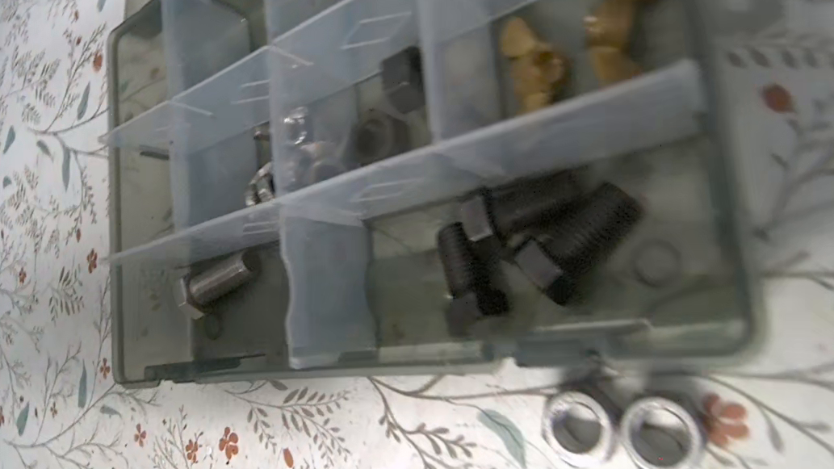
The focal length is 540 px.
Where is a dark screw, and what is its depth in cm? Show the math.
Position in the image: (556, 261)
Edges: (534, 284), (619, 189)
Size in pixels = √((619 − 534)² + (284 − 189)²) = 127 px
True size ≈ 4.1 cm
Distance from the camera = focal length × true size / size in pixels = 540 × 4.1 / 127 = 17.4 cm
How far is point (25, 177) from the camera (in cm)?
50.8
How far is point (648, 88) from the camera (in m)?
0.14
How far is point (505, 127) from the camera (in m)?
0.16
